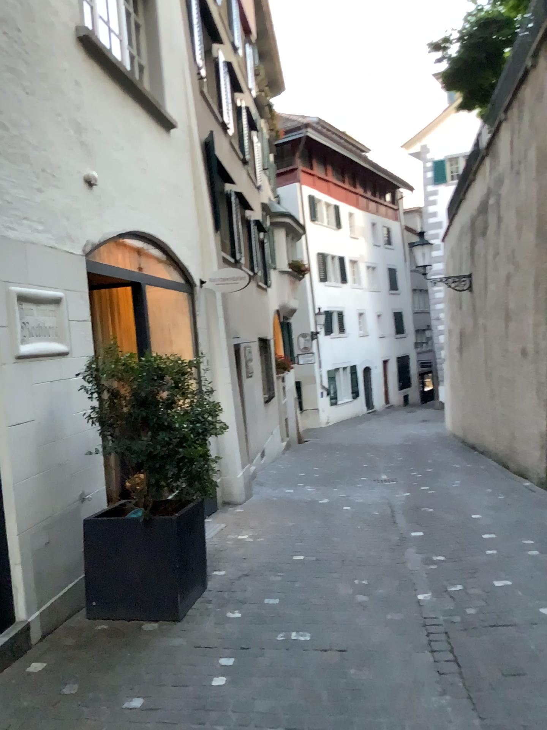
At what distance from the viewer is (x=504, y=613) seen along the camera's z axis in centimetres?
338

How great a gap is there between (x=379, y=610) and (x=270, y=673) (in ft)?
3.14

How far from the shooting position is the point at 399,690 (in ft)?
8.73

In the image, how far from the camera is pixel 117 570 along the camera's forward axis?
367 centimetres

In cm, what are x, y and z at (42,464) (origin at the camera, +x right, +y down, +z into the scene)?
(-135, 63, 356)

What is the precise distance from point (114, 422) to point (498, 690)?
246cm

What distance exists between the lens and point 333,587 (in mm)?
4008

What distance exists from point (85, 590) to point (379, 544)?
7.66 feet

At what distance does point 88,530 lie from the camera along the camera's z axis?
12.2 feet

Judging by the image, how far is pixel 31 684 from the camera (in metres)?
2.84

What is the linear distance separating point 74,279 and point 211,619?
7.68 feet

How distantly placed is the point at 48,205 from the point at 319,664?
120 inches

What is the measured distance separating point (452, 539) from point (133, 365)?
9.74 feet

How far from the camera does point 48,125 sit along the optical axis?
3.84 m

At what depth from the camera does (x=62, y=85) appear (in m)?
4.11

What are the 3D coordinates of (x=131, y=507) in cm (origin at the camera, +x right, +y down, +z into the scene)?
(-88, 94, 377)

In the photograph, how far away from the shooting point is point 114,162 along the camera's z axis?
488 centimetres

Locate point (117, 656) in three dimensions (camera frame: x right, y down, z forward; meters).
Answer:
(-0.81, 1.55, 3.13)
